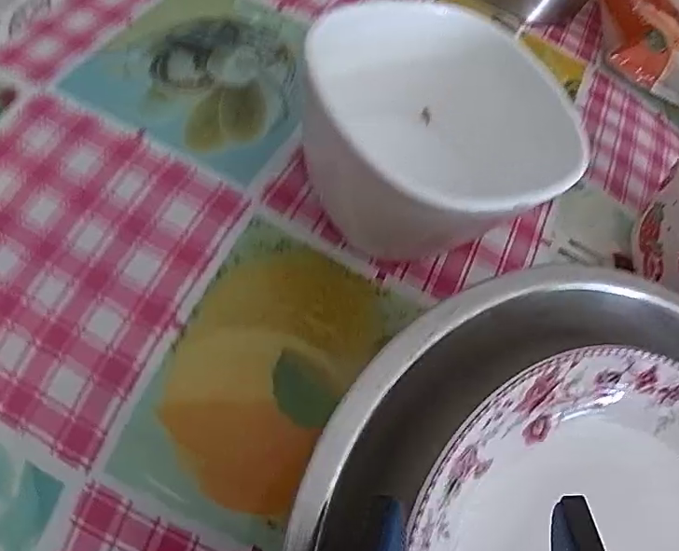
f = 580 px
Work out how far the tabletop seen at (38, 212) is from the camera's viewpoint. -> Maybe 21.0 centimeters.
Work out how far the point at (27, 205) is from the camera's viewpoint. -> Maybe 21.0 centimeters.
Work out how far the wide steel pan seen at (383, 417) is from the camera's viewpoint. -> Maybe 14.3 centimeters.
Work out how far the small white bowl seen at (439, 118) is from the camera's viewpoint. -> Maybe 27.8 centimeters.
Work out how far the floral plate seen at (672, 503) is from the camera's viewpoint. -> Maybe 18.2 centimeters.
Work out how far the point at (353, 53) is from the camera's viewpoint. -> Maybe 23.4 centimeters.
